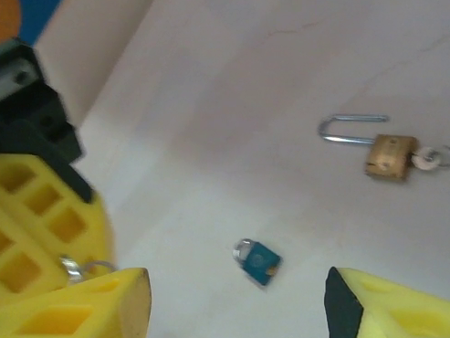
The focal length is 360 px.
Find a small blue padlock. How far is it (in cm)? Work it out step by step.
Position in the image: (257, 260)
Edges: (246, 273), (264, 246)
Apparent size = √((264 − 246)² + (273 − 246)²) = 32 px
Physical size ≈ 2.4 cm
Distance from the camera = focal length × physical size ÷ apparent size = 360 × 2.4 ÷ 32 = 27.0 cm
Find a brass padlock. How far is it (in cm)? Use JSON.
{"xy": [392, 151], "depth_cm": 23.2}
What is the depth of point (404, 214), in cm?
22.2
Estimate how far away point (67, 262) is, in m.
0.116
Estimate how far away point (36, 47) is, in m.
0.652
